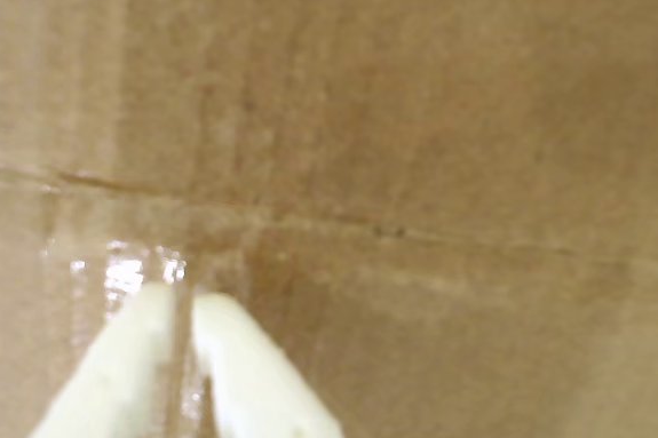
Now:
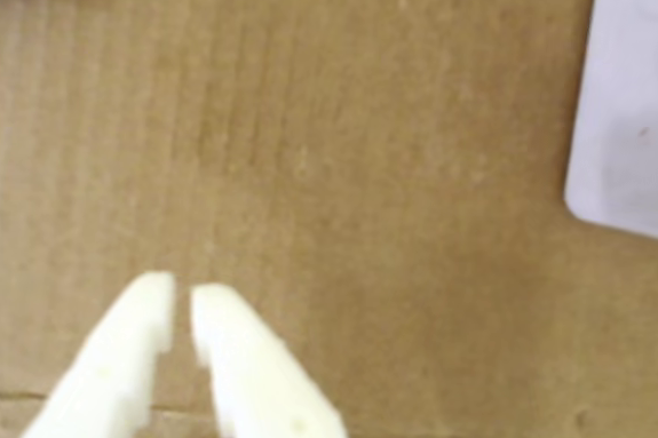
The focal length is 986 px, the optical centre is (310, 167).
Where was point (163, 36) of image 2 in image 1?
out of view
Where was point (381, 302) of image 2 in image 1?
[490, 58]
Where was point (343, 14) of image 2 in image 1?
out of view
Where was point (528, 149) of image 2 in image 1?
out of view
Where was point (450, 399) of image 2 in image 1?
[569, 204]
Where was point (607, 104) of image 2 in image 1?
out of view
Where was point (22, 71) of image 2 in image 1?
out of view
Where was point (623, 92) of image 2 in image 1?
out of view
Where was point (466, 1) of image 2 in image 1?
out of view
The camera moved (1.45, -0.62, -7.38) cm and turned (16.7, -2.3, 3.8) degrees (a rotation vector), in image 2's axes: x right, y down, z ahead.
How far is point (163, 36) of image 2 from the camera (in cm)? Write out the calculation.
Match in image 1: out of view, so can't triangulate
Depth by eye ~ 18.4 cm
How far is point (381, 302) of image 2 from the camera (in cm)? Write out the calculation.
Match in image 1: (490, 58)
Lens distortion: small
Corrected for the turn = (490, 58) rotated by (-16.7, 2.3, -3.8) degrees = (535, 335)
Shift in x = 535 - 381 = 154 px
Pixels from centre = 535 - 310 = 225 px
Depth = (focal length * move right - pixels from centre * move ahead) / shift = (986 * 1.45 - 225 * (-7.38)) / 154 = (1429.7 - (-1660.5)) / 154 = 3090.2 / 154 = 20.1 cm
